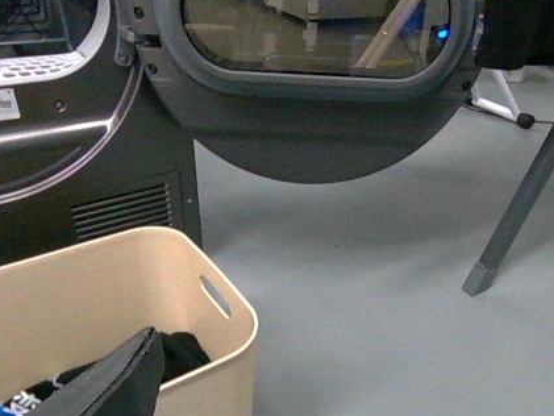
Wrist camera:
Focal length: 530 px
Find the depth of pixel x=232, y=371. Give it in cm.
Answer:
Estimated at 45.7 cm.
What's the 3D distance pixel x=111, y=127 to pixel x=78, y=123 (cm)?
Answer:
4.4 cm or so.
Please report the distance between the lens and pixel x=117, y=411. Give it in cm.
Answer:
Looks like 8.2 cm.
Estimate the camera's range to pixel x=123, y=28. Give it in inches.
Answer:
Roughly 29.9 in.
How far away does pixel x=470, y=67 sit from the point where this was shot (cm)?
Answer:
About 78.7 cm.
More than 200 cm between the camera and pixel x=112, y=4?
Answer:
No
